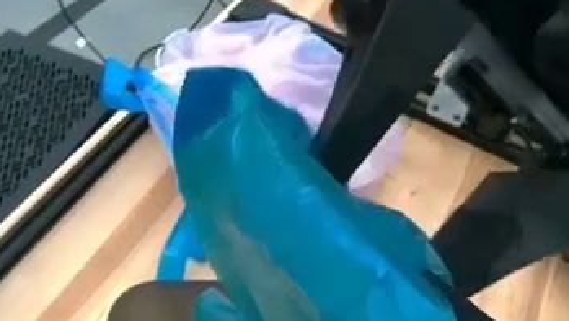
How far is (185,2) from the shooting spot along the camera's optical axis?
203.6 centimetres

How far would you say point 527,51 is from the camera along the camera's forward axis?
137mm

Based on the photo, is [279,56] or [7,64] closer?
[279,56]

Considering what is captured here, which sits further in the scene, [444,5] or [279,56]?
[279,56]

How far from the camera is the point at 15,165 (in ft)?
2.748

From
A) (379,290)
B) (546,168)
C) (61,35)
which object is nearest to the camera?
(379,290)

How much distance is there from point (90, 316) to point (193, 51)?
0.279 meters

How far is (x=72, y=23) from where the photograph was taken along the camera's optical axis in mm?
1916

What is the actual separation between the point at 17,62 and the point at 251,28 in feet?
1.828

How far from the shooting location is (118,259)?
547 mm

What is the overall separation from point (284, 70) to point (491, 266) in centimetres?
42.9

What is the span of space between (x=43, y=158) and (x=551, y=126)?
82.6cm

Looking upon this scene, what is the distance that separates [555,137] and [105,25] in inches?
76.77

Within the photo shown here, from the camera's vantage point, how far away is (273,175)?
0.329 feet

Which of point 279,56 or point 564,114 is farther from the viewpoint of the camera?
point 279,56

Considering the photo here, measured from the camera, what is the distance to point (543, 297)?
0.556 metres

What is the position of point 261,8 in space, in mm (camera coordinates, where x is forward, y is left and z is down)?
(773, 28, -211)

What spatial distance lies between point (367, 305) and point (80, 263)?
0.515m

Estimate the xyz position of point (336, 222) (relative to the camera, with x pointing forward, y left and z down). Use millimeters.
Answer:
(89, -9, 11)

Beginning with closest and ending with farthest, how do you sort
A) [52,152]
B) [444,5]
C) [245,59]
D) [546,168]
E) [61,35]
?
1. [444,5]
2. [546,168]
3. [245,59]
4. [52,152]
5. [61,35]

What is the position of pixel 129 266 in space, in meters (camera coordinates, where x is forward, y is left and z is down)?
(0.544, 0.151, 0.106)

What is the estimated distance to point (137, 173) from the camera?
2.009ft

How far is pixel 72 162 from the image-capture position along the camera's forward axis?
1.969 feet
